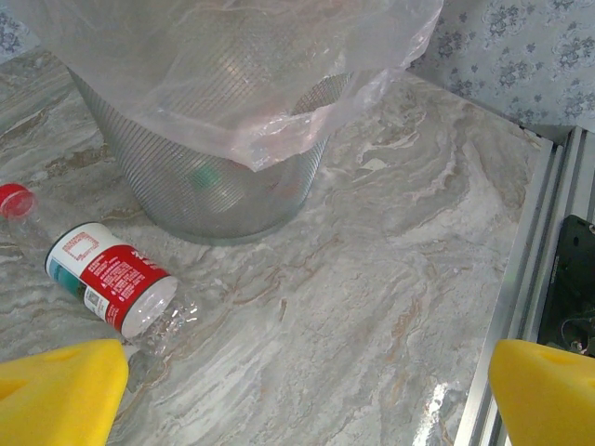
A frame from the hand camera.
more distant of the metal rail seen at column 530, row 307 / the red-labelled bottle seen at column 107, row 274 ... metal rail
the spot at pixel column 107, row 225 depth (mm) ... 387
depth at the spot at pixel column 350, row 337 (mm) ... 362
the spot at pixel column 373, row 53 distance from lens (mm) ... 202
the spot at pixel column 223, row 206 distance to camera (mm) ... 320
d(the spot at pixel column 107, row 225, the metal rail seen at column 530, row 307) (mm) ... 479
